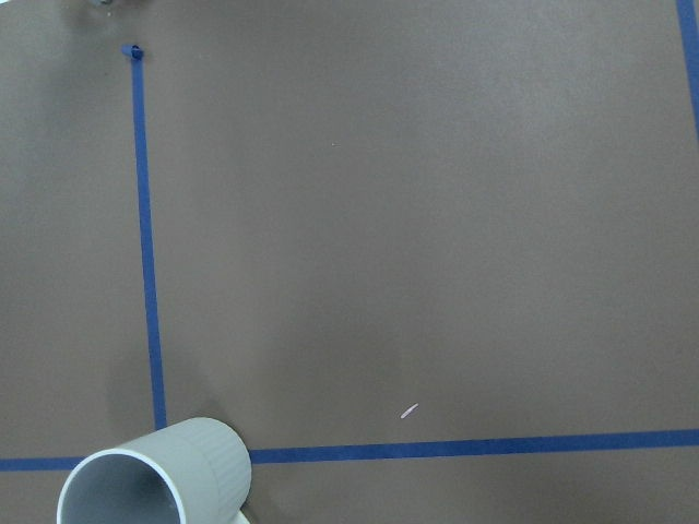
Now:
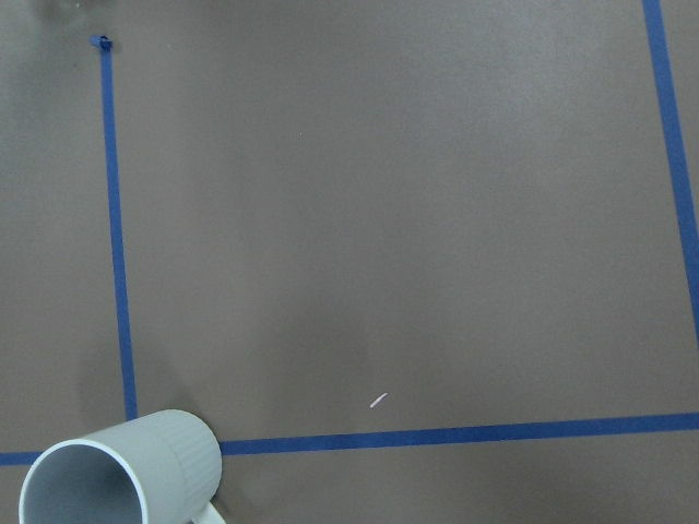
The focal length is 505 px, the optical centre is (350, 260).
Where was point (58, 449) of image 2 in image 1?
[97, 457]
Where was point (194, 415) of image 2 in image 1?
[224, 423]
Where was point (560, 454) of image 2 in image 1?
[592, 468]
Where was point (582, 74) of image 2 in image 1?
[616, 88]
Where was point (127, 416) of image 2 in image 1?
[156, 423]
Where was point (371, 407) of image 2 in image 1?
[402, 417]
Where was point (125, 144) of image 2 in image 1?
[156, 153]
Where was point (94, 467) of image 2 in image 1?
[131, 476]
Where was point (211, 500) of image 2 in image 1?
[241, 509]
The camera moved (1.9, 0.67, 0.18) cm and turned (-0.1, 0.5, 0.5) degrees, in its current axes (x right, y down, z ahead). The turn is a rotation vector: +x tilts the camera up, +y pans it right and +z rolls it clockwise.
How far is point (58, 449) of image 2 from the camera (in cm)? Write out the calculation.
Same point in image 1: (97, 457)
Lens distortion: small
Without the rotation = (97, 457) rotated by (0.1, -0.5, -0.5) degrees = (93, 459)
Parallax in x = 93 - 58 = 35 px
Pixels from centre = 93 - 350 = -257 px
Depth = (focal length × move right - pixels from centre × move ahead) / parallax = (505 × 1.9 - (-257) × 0.18) / 35 = (959.5 - (-46.26)) / 35 = 1005.76 / 35 = 28.7 cm
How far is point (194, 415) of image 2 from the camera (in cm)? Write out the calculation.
Same point in image 1: (224, 423)
Lens distortion: small
Without the rotation = (224, 423) rotated by (0.1, -0.5, -0.5) degrees = (221, 423)
Parallax in x = 221 - 194 = 27 px
Pixels from centre = 221 - 350 = -129 px
Depth = (focal length × move right - pixels from centre × move ahead) / parallax = (505 × 1.9 - (-129) × 0.18) / 27 = (959.5 - (-23.22)) / 27 = 982.72 / 27 = 36.4 cm
